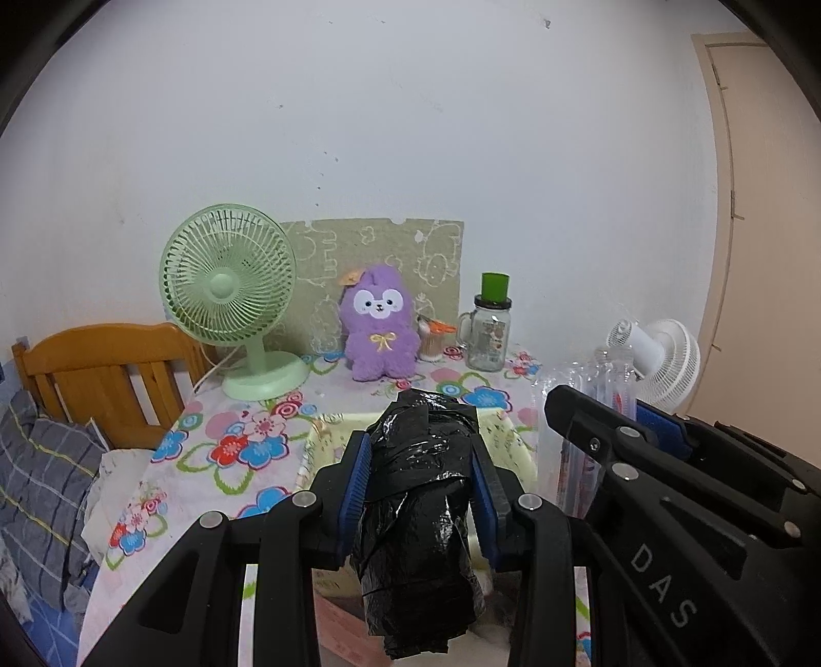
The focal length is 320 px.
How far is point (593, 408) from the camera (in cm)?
9.6
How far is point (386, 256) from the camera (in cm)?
61.9
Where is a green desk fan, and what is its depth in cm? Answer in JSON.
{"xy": [229, 265], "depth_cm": 36.2}
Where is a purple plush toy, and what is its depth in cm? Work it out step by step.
Position in the image: (377, 309)
Edge pixels: (346, 327), (412, 318)
Span in pixels = sqrt((412 - 346)^2 + (327 - 318)^2) = 67 px
Actual span: about 12.3 cm
Distance from the camera = focal length * actual span / span in pixels = 320 * 12.3 / 67 = 58.7 cm
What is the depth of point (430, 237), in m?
0.620
